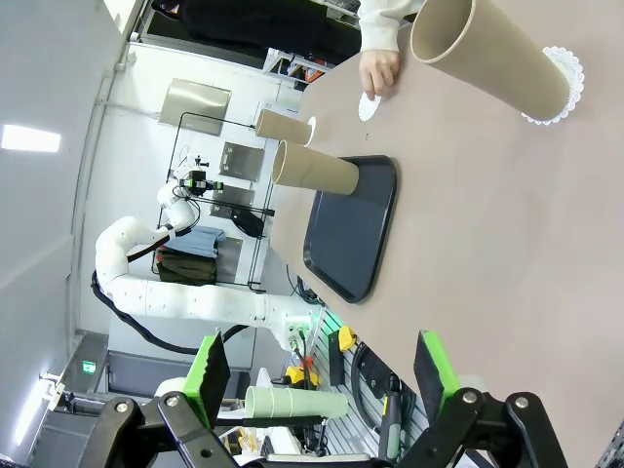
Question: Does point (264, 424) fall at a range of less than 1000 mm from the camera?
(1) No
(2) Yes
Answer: 2

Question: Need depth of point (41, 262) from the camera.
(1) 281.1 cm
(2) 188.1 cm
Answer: 1

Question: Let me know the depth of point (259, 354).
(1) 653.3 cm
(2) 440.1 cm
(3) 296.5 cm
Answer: 2

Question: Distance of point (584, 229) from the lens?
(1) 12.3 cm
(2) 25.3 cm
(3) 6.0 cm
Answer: 2

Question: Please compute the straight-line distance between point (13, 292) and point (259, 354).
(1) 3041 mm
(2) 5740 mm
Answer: 1

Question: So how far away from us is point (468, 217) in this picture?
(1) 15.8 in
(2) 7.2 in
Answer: 1

